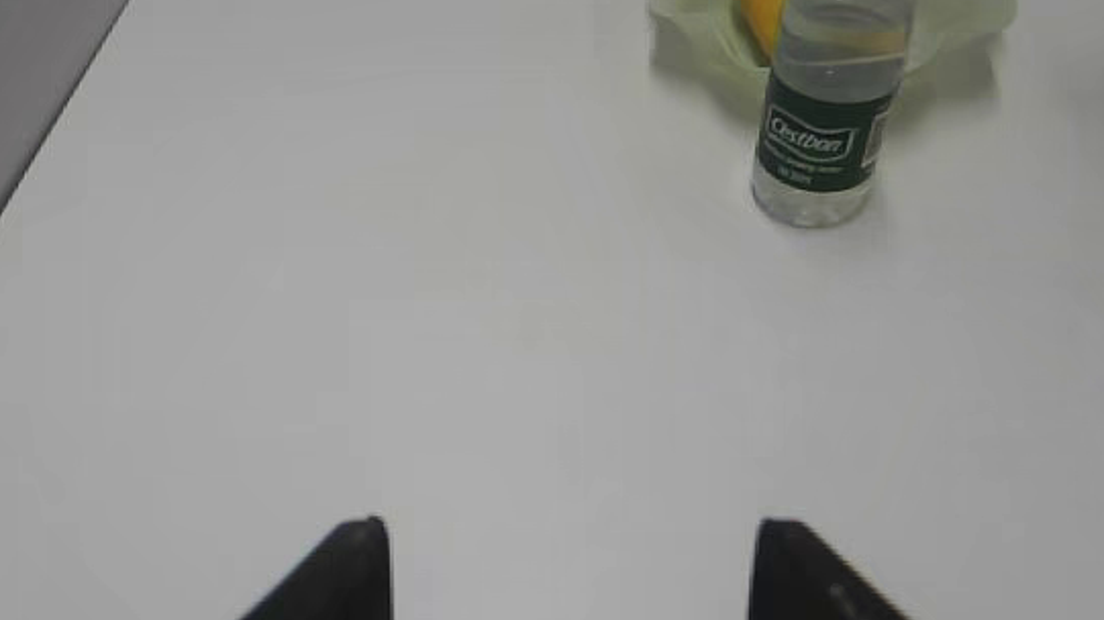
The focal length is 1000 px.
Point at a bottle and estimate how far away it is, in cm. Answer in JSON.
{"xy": [845, 17], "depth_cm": 42.3}
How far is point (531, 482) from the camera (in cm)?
40.3
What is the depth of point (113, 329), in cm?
46.1
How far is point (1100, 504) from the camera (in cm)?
39.3
